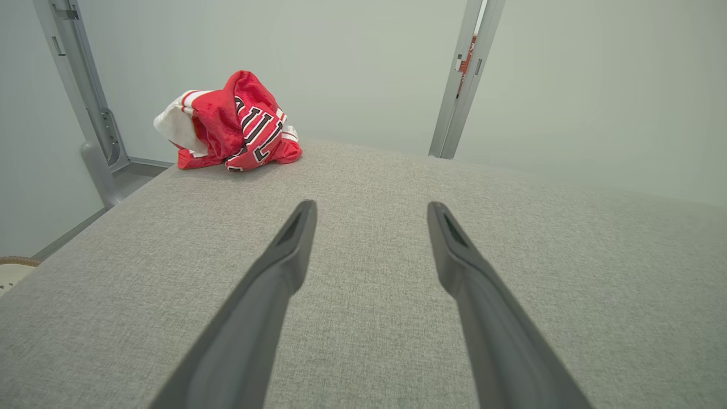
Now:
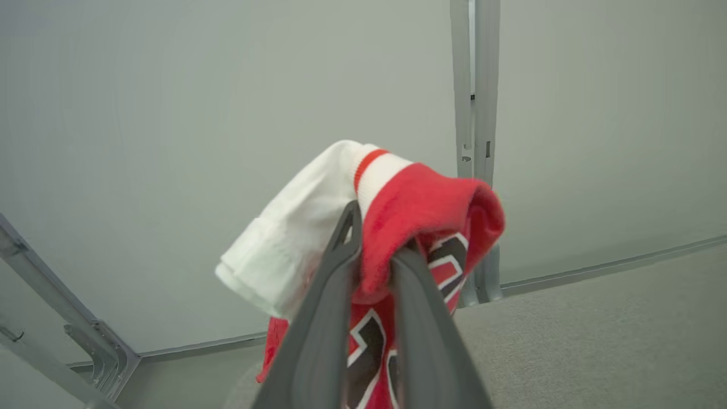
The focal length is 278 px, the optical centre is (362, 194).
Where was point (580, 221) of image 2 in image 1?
[529, 165]
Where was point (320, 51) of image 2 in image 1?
out of view
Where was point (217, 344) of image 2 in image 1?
hidden
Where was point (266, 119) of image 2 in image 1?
out of view
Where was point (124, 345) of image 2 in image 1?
[121, 145]
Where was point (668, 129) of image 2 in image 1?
[624, 105]
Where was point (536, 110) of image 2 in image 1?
[524, 43]
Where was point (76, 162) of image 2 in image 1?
out of view
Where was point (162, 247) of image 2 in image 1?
[188, 57]
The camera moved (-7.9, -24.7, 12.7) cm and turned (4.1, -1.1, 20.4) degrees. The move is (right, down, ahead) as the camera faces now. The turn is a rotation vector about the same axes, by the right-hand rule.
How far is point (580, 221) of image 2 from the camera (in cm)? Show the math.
In image 1: (529, 165)
Lens distortion: small
Without the rotation = (529, 165) rotated by (-4.1, 1.1, -20.4) degrees = (517, 127)
Shift in y = 127 − 221 = -94 px
Pixels from centre = 127 − 194 = -67 px
Depth = (focal length × move down − pixels from centre × move ahead) / shift = (278 × (-24.7) − (-67) × 12.7) / (-94) = (-6866.6 − (-850.9)) / (-94) = -6015.7 / (-94) = 64.0 cm
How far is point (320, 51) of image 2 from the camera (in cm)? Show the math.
In image 1: out of view, so can't triangulate
Depth by eye ≈ 44.7 cm
